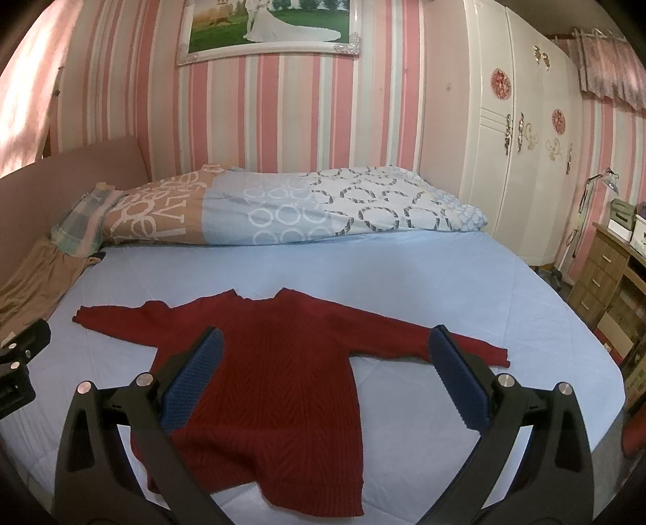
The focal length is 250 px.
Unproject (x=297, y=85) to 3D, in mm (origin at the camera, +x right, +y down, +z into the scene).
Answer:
(-177, -1212, 1444)

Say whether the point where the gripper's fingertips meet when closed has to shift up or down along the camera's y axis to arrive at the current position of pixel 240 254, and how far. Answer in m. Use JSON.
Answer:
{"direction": "up", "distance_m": 0.052}

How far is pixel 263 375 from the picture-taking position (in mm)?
422

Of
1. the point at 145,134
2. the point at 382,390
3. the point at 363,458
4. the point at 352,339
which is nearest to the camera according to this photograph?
the point at 363,458

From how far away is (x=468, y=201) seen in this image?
134.6cm

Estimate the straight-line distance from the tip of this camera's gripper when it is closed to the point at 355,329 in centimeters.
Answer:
43.9

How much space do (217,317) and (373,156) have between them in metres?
1.639

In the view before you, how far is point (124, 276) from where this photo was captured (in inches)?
26.80

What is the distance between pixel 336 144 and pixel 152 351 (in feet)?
5.576

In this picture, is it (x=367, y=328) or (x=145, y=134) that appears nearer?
(x=367, y=328)

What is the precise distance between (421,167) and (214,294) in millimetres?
1768

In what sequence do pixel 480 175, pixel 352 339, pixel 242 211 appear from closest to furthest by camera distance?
pixel 352 339, pixel 242 211, pixel 480 175

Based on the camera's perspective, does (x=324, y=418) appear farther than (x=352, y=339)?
No

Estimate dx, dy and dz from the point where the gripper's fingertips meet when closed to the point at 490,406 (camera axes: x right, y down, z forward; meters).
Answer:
(0.055, 0.013, -0.071)

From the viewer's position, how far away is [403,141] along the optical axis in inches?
67.31

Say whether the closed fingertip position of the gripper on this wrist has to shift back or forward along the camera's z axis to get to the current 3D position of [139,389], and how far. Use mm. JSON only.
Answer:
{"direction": "back", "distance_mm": 69}

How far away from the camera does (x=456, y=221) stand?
1029 mm

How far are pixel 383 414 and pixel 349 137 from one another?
1750 mm

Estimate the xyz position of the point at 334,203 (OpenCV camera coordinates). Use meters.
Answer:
(0.045, -0.222, 0.998)

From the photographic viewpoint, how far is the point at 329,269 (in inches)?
30.60

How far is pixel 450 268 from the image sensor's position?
2.570 feet

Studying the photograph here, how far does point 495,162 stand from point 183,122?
85.89 inches

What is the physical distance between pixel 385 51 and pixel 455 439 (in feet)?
6.994

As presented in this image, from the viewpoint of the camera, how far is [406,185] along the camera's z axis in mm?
1230

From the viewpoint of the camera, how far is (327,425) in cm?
33.9

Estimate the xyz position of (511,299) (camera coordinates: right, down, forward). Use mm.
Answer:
(601, 129, 620)

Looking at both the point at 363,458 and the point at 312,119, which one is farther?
the point at 312,119
